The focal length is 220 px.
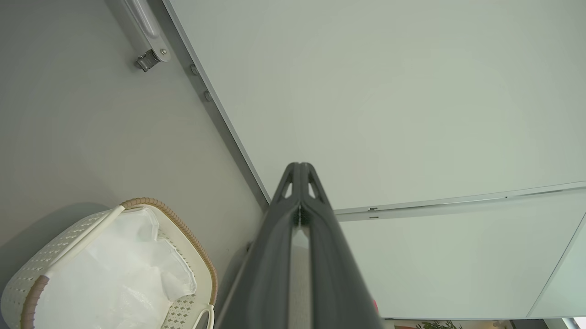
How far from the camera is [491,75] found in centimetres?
55.8

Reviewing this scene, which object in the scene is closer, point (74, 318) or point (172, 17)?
point (74, 318)

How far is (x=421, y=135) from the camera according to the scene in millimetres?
703

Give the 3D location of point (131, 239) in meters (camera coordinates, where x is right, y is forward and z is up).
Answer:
(-0.320, 0.424, -0.130)

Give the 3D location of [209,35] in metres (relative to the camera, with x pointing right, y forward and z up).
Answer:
(-0.250, 0.643, 0.406)

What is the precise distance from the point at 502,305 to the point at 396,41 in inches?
59.44

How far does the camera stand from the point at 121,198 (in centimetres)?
48.7

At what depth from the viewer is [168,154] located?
24.92 inches

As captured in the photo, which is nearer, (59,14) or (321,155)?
(59,14)

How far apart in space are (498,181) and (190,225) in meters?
1.018

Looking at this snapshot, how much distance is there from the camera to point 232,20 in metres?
0.612

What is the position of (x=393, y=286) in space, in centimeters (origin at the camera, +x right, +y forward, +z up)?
(53.9, 119.5, -62.0)

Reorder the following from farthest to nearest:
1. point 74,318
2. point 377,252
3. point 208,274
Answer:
point 377,252 → point 208,274 → point 74,318

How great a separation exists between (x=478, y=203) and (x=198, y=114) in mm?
1068

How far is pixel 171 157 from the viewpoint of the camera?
640mm

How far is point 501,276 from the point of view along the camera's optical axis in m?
1.014

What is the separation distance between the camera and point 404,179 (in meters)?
0.814

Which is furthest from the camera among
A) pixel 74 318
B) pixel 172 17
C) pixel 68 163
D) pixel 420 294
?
pixel 420 294

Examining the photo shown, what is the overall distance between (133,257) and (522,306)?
1.823 m

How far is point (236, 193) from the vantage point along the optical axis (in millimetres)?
910

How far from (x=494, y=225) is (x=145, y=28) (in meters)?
1.333

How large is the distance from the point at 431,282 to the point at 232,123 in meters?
1.239

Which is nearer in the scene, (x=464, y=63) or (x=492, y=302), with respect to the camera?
(x=464, y=63)
